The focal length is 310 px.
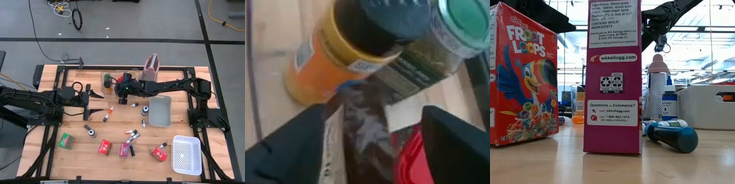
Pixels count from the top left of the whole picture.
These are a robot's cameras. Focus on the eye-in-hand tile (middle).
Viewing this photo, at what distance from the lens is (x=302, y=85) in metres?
0.20

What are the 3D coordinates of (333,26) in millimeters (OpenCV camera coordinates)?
(-17, -33, 151)

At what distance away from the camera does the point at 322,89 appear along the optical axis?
0.19 m

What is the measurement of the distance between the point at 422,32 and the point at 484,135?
0.249ft

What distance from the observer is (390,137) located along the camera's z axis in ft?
0.43

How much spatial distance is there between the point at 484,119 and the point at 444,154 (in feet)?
0.80

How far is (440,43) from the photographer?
0.17m

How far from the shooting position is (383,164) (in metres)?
0.13

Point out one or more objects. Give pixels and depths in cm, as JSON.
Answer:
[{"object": "dark-labelled jar", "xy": [357, 152], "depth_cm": 12.9}]

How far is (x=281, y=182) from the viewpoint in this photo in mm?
61

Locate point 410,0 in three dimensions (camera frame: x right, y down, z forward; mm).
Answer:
(21, -44, 148)

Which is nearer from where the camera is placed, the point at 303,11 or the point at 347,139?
the point at 347,139

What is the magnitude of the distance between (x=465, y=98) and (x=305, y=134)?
0.26 metres

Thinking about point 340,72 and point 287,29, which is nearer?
point 340,72

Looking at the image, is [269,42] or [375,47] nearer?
[375,47]

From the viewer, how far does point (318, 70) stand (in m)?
0.18

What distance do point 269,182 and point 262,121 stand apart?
16.1 cm

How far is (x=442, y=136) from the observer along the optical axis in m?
0.09
